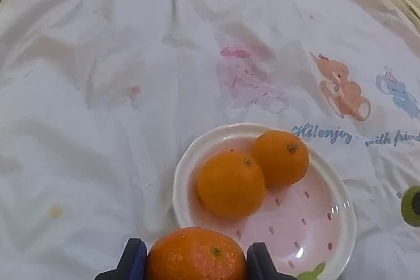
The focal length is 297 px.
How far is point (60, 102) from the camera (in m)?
0.292
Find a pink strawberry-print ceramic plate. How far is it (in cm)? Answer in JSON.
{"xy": [330, 221], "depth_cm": 30.0}
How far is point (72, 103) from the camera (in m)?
0.297
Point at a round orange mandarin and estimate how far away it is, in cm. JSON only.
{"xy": [196, 276], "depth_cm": 9.7}
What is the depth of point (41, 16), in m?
0.315
